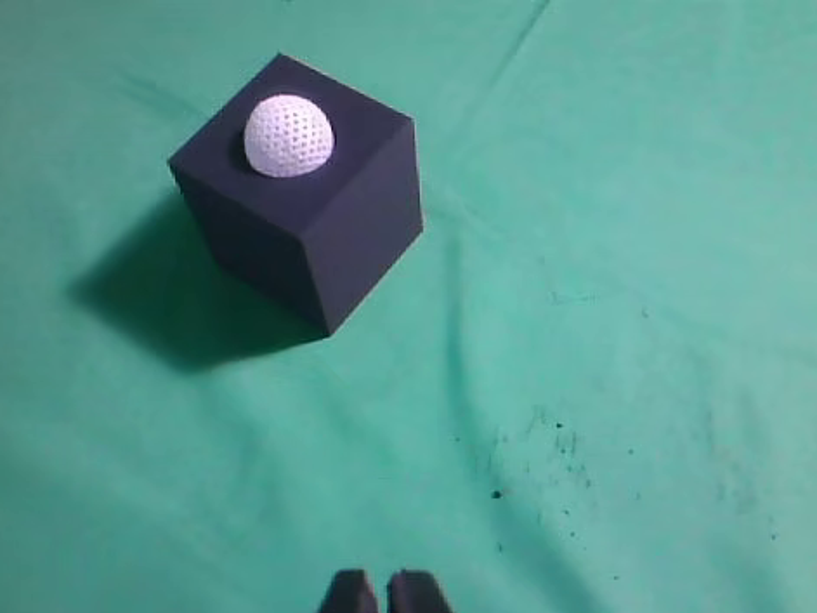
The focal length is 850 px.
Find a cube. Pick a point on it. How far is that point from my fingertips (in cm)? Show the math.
Where the fingertips would meet: pixel (373, 564), depth ~ 12.1 cm
Cube: pixel (311, 238), depth ~ 36.4 cm
Forward = object depth - fingertip depth = 36.4 - 12.1 = 24.3 cm
Right of the fingertips ~ -2.9 cm
Down from the fingertips ~ -8.8 cm
Distance = sqrt(forward**2 + right**2 + down**2) = sqrt(24.3**2 + (-2.9)**2 + (-8.8)**2) = 26.0 cm
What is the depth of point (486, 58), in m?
0.51
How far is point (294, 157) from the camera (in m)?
0.37
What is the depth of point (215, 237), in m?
0.42
